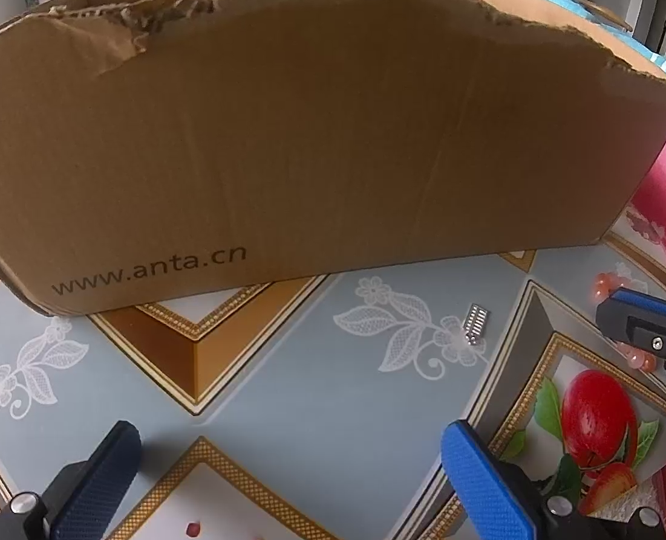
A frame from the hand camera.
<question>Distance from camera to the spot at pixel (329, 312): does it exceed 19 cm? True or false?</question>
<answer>False.</answer>
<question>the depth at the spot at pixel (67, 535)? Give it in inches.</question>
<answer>1.9 in.</answer>
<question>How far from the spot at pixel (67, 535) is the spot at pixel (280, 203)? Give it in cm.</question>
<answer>10.6 cm.</answer>
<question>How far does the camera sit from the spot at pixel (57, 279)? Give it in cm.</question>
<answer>10.7 cm.</answer>
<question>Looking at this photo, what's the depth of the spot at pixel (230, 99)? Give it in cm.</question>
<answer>8.0 cm.</answer>
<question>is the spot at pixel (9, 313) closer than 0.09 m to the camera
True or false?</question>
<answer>False.</answer>
